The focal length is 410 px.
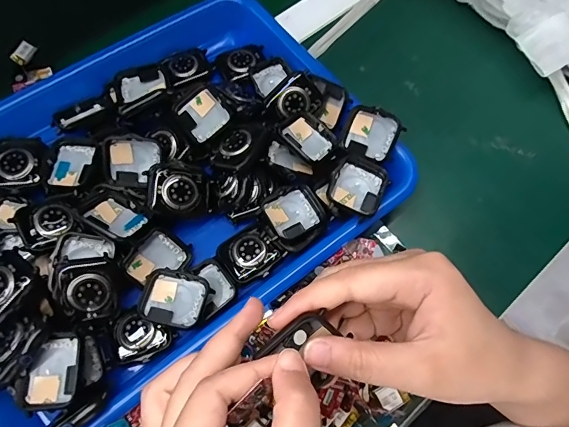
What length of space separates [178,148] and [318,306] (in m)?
0.177

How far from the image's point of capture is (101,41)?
3.170ft

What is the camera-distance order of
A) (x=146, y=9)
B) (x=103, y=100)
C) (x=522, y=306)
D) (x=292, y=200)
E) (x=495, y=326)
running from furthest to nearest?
(x=146, y=9) → (x=522, y=306) → (x=103, y=100) → (x=292, y=200) → (x=495, y=326)

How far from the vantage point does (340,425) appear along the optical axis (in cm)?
25.9

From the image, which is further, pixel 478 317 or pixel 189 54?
pixel 189 54

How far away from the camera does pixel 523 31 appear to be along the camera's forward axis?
37.8cm

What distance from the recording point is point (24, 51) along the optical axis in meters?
0.379

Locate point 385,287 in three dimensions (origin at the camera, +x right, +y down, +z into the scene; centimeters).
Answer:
(4.7, 3.4, 18.9)

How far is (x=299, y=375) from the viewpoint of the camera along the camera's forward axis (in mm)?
173

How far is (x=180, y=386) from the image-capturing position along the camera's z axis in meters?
0.182

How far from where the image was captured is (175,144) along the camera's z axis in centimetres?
30.8

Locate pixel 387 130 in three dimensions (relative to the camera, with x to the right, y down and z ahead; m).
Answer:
(0.077, -0.061, 0.309)

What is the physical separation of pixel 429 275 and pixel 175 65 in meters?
0.278

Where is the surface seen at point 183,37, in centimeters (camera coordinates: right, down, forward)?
(-9.2, -16.0, 38.4)

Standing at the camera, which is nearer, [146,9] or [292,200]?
[292,200]

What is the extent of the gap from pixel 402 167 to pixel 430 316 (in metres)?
0.143

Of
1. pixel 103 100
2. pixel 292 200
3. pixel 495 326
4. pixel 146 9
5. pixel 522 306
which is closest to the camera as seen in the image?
pixel 495 326

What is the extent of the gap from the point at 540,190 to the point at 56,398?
0.389m

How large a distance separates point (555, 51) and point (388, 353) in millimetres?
337

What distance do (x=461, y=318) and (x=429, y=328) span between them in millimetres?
15

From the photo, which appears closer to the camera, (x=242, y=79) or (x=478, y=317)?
(x=478, y=317)

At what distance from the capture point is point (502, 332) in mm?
198

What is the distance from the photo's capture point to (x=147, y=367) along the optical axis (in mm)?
258
